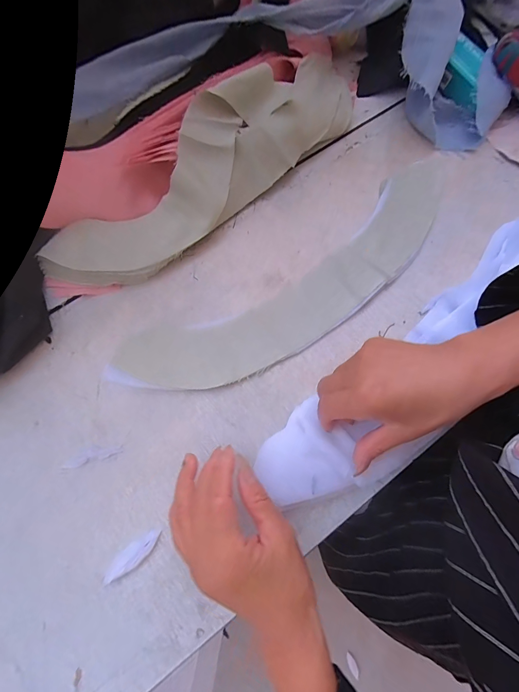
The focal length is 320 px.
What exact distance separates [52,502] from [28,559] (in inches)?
1.88

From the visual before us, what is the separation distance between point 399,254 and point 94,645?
46.5cm

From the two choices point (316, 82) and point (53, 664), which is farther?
point (316, 82)

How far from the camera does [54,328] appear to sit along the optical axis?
0.331 meters

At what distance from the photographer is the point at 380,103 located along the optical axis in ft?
1.365

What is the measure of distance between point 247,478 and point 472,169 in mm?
448

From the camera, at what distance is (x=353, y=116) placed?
40.5 centimetres

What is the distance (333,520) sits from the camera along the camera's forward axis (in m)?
0.290

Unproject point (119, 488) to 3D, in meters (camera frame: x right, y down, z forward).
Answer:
(-0.130, 0.132, 0.293)

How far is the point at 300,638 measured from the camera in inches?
8.14

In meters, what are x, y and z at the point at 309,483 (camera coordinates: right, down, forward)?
(0.044, 0.122, 0.280)

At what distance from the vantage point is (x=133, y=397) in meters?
0.311

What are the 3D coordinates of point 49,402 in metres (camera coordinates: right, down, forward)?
(-0.209, 0.056, 0.314)

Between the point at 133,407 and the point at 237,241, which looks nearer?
the point at 133,407

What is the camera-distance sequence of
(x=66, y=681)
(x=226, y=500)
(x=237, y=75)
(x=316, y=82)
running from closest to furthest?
1. (x=226, y=500)
2. (x=66, y=681)
3. (x=237, y=75)
4. (x=316, y=82)

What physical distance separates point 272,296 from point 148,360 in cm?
14.6

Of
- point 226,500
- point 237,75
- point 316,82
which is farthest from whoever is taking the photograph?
point 316,82

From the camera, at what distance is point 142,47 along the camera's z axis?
13.45 inches

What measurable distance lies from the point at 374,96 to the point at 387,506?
0.508m

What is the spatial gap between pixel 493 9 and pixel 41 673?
89.7 cm

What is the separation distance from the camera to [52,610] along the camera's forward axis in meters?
0.268

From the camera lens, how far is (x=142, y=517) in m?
0.285

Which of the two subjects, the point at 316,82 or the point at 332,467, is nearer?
the point at 332,467
